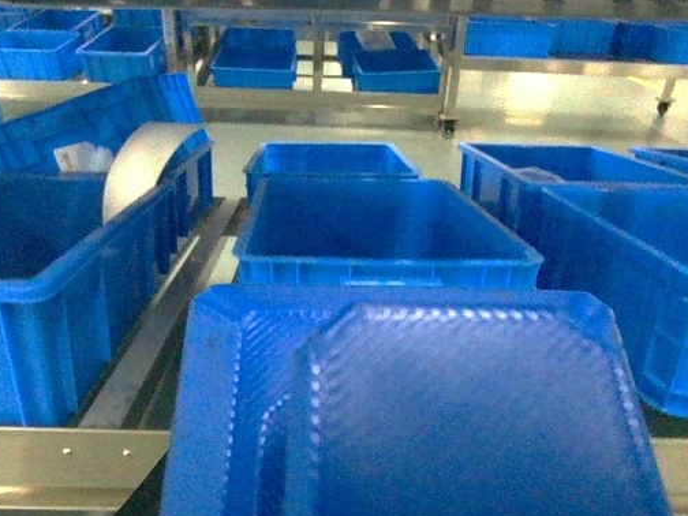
The depth at the spot at 486,149 is 138 centimetres.
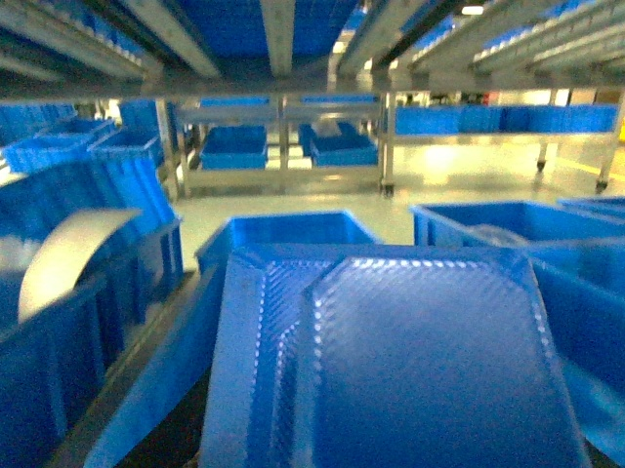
The depth at the spot at 361,311 is 9 centimetres.
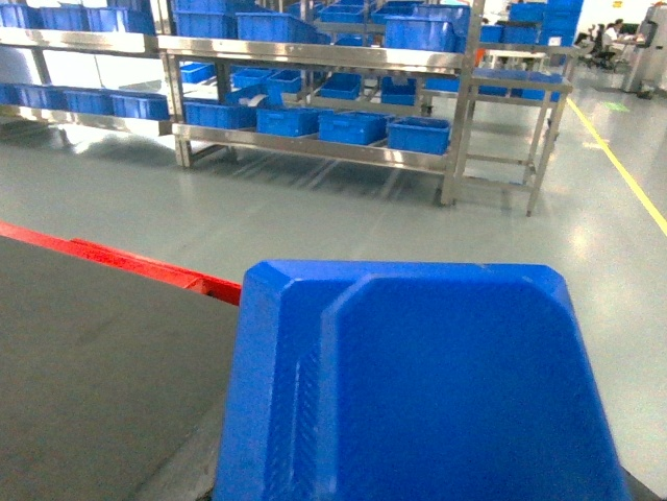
The depth at the spot at 96,429 is 33 centimetres.
